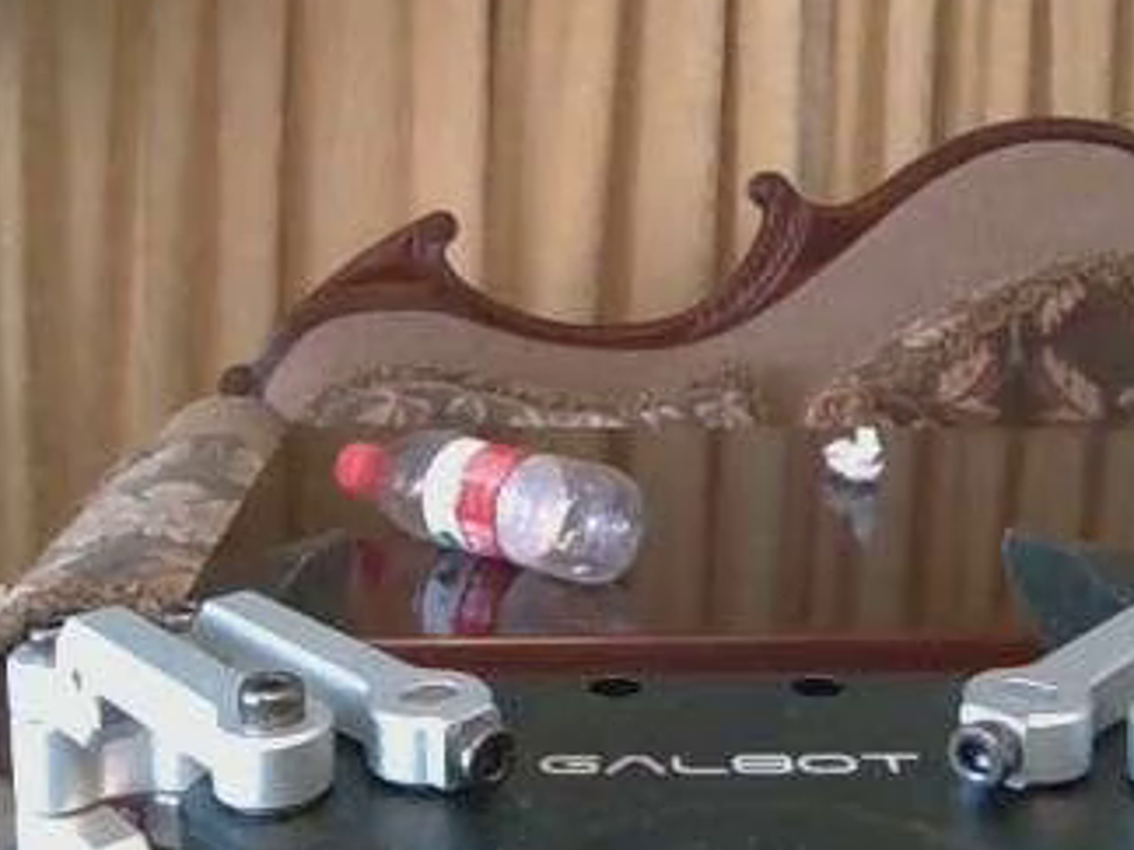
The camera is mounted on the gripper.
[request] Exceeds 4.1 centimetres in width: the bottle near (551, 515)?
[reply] Yes
